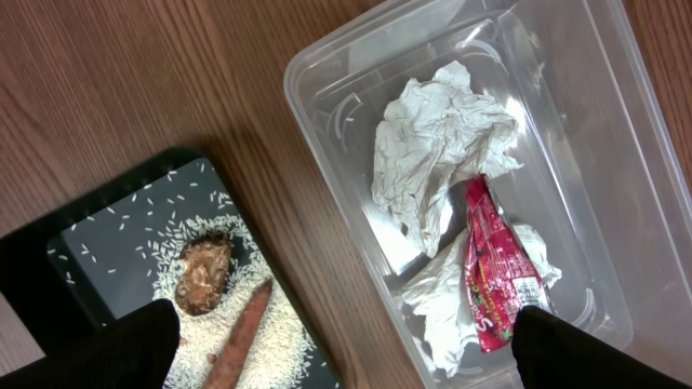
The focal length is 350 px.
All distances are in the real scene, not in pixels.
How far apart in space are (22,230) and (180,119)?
5.58 inches

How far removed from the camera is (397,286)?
309 millimetres

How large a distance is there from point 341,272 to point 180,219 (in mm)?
145

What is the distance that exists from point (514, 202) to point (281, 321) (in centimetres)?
23.0

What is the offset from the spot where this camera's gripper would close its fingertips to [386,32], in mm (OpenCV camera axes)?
(25, -133, 118)

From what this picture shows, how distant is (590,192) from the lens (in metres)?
0.299

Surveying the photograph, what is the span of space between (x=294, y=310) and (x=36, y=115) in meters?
0.268

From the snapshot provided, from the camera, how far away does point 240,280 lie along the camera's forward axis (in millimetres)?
303

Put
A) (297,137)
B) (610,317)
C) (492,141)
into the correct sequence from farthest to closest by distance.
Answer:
(610,317)
(297,137)
(492,141)

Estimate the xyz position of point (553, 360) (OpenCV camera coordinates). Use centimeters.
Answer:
(4.6, 3.7, 7.8)

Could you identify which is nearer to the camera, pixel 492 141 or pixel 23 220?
pixel 492 141

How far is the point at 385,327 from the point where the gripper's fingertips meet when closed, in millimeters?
242

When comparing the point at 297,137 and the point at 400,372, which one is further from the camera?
the point at 400,372

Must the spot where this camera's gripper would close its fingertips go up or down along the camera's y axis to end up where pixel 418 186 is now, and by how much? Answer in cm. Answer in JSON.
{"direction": "up", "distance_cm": 4.1}

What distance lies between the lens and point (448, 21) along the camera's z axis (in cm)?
26.0

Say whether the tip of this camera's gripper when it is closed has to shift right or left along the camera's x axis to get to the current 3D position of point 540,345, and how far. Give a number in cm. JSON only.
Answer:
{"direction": "right", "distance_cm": 4.7}

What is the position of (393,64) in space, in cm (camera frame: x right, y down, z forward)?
(3.7, -10.6, 28.3)

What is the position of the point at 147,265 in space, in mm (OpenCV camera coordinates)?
(-172, 60, 301)

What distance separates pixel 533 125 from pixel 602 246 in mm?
125

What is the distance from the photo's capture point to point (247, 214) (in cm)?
30.1

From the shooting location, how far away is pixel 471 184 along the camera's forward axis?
0.861 feet

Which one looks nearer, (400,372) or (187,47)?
(187,47)

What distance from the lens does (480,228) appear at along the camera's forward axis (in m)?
0.266

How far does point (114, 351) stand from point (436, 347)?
0.276 metres

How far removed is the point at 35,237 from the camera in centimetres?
28.0

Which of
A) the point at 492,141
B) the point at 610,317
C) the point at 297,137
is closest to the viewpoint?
the point at 492,141

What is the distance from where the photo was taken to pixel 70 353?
6.4cm
